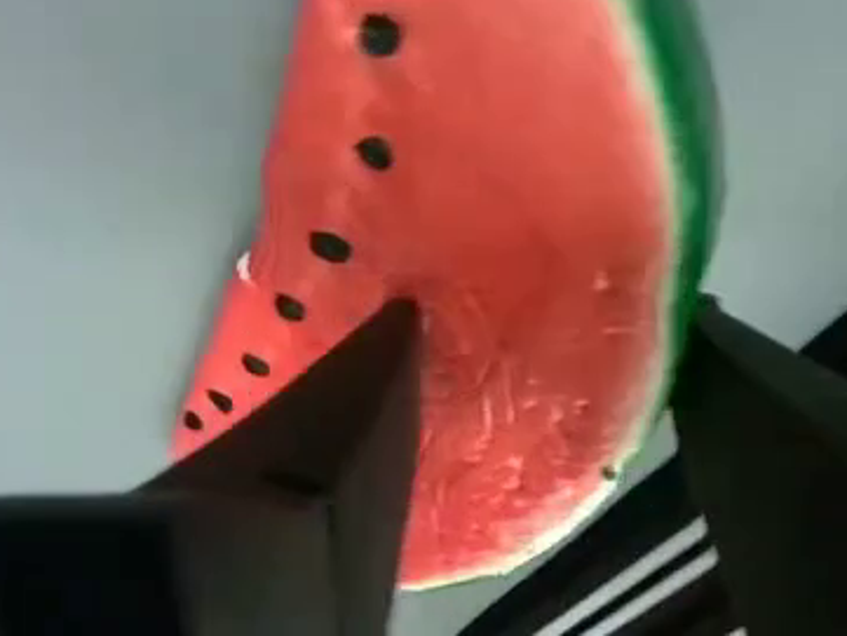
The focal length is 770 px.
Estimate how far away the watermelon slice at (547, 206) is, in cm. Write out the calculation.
Real size ≈ 5.5 cm
Edge pixels: (273, 134), (711, 249)
Apparent size = √((711 - 273)² + (249 - 134)²) = 453 px
Depth = focal length · real size / apparent size = 770 · 5.5 / 453 = 9.3 cm
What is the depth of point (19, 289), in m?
0.132
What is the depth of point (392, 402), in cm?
8.0
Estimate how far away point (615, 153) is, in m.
0.080
